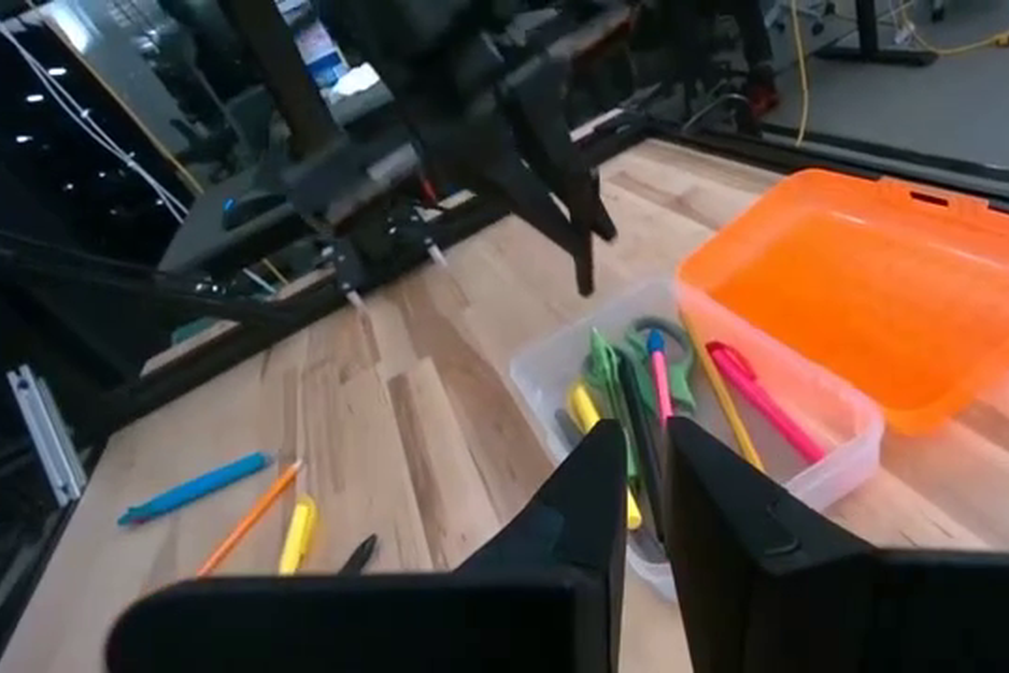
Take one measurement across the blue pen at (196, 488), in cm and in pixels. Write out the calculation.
Physical size ≈ 13.8 cm
Edges: (118, 524), (266, 456)
Size in pixels = √((266 - 118)² + (524 - 456)²) = 163 px
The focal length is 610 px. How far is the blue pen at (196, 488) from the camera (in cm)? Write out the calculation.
Depth = focal length · physical size / size in pixels = 610 · 13.8 / 163 = 51.6 cm
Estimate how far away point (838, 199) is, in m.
0.426
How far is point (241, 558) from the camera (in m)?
0.415
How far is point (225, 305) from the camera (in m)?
0.667
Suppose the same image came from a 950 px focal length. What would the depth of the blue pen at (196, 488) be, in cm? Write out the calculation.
Depth = focal length · physical size / size in pixels = 950 · 13.8 / 163 = 80.4 cm
